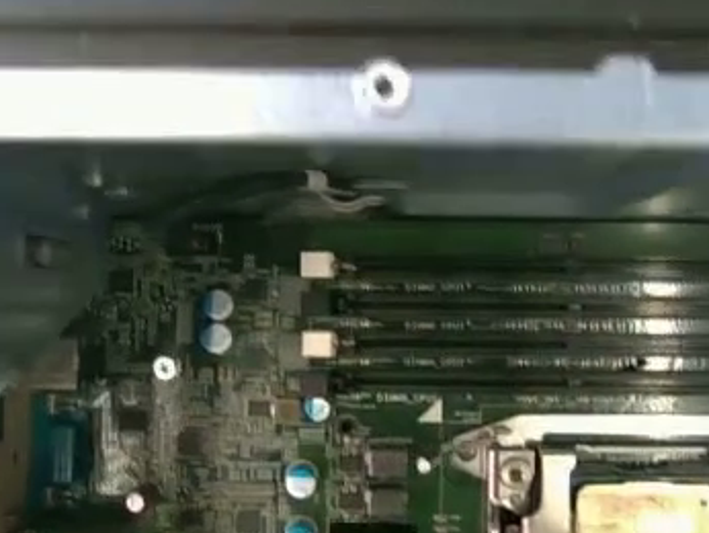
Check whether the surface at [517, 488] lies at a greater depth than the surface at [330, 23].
Yes
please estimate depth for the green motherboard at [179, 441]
Roughly 22.0 centimetres.
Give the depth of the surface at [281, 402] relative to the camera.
Depth: 21.9 centimetres.
